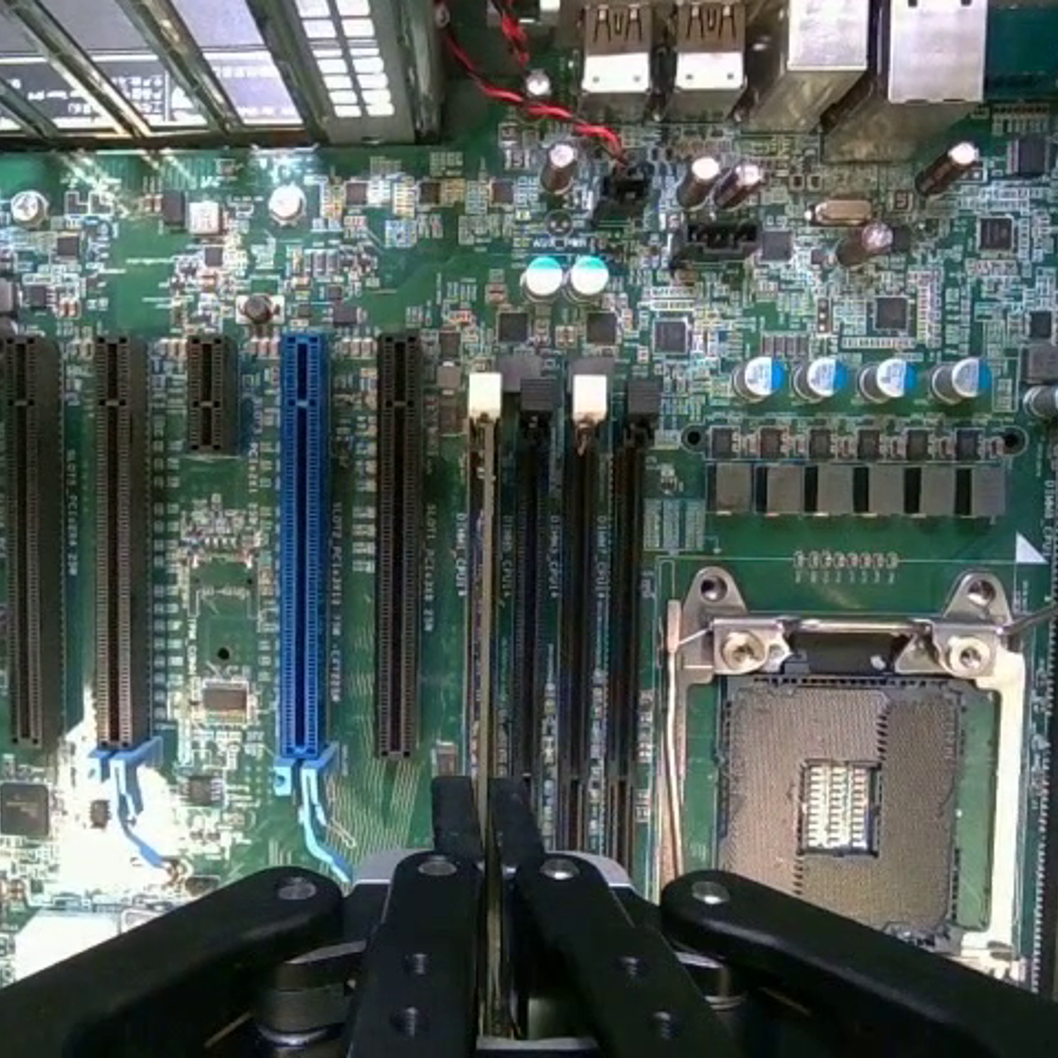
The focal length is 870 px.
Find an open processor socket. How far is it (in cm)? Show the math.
Pixel: (834, 785)
Opposite edges: (667, 768), (1024, 774)
Size in the image = sqrt((1024 - 667)**2 + (774 - 768)**2) = 357 px
Actual size ~ 7.6 cm
Depth = focal length * actual size / size in the image = 870 * 7.6 / 357 = 18.5 cm
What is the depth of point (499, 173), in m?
0.187
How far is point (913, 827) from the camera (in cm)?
18.5
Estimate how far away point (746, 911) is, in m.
0.098
